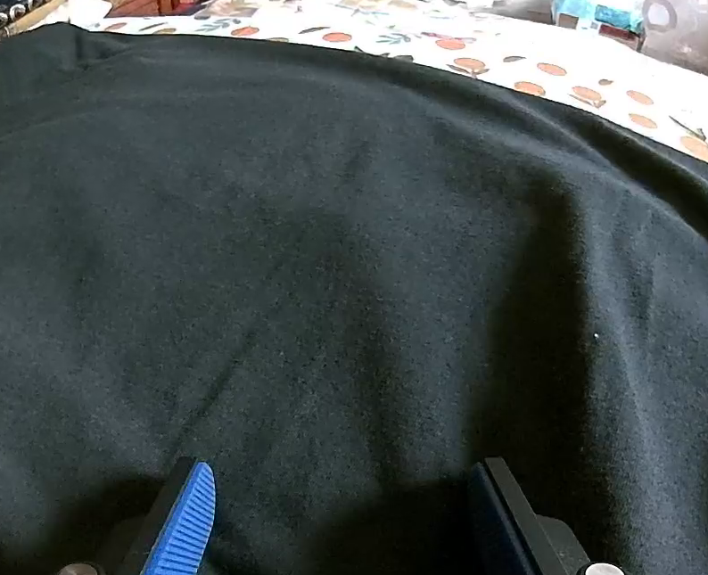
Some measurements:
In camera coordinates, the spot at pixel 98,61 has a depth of 0.30 metres.
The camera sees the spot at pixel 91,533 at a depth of 0.10 metres.
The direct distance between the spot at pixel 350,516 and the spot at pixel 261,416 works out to 0.03 metres.
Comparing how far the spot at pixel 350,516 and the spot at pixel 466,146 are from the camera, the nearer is the spot at pixel 350,516.
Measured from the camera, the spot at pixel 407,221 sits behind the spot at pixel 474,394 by 0.04 metres.
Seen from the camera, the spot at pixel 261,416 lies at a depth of 0.13 metres.
